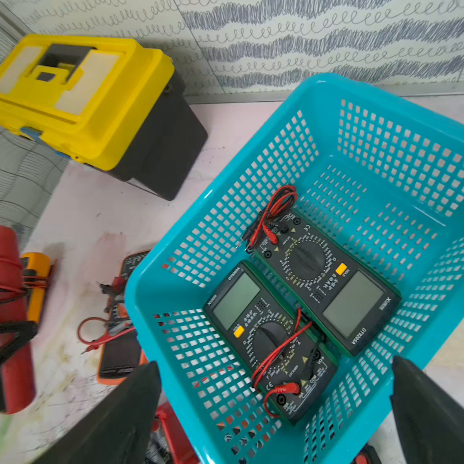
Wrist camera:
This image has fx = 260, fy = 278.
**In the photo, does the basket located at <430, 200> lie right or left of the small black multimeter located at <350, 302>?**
right

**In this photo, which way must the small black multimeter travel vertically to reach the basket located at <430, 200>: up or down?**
up

